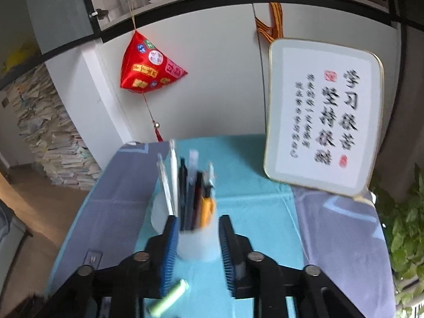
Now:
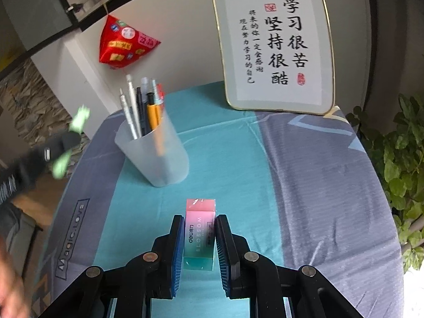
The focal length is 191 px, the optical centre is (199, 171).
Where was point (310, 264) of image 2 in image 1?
out of view
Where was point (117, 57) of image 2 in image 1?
[140, 83]
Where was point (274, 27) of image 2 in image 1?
[330, 100]
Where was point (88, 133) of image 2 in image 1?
[93, 152]
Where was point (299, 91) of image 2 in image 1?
[339, 172]
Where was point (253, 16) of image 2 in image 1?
[310, 82]
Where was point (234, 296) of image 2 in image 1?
on the gripper
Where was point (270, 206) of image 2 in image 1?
hidden
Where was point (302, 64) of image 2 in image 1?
[348, 146]
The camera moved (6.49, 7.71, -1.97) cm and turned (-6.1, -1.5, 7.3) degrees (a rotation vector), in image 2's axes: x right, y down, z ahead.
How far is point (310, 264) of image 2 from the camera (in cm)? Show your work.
In image 1: out of view, so can't triangulate
Depth ≈ 14.7 cm
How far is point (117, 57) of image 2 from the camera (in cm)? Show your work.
In image 1: (140, 83)
Lens distortion: too large to triangulate
Depth ≈ 44.2 cm
